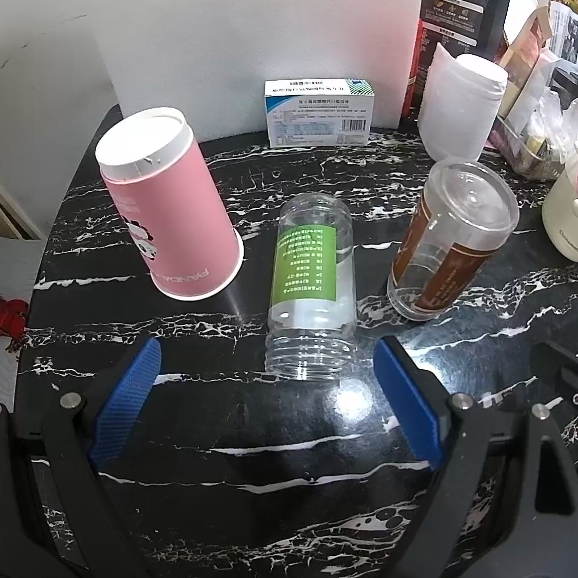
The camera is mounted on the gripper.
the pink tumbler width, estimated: 0.065 m
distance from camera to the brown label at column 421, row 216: 0.159 m
